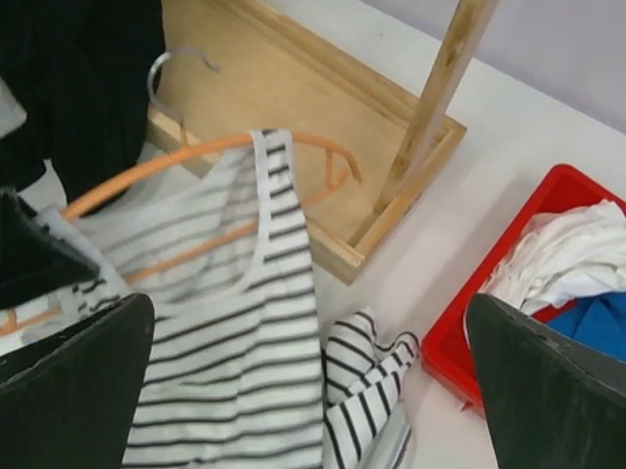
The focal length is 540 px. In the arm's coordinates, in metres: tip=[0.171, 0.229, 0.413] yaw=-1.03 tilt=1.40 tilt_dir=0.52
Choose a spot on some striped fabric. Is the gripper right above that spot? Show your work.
Striped fabric: at (269, 431)
Spot straight below the gripper: (272, 465)
Error right in the picture: about -0.004 m
Error up in the picture: about 0.027 m
Picture right, in the arm's axes = (cos(yaw), sin(yaw)) = (cos(-1.03), sin(-1.03)) = (0.515, -0.857)
Picture up, in the arm's axes = (-sin(yaw), cos(yaw)) = (0.857, 0.515)
Move = error right * picture right + error up * picture up = -0.004 * (0.515, -0.857) + 0.027 * (0.857, 0.515) = (0.021, 0.017) m
New position = tip + move = (0.171, 0.229) + (0.021, 0.017) = (0.192, 0.246) m
Length of the move = sqrt(0.021^2 + 0.017^2) = 0.027 m
Lined up (within 0.02 m)? 0.027 >= 0.02, so no
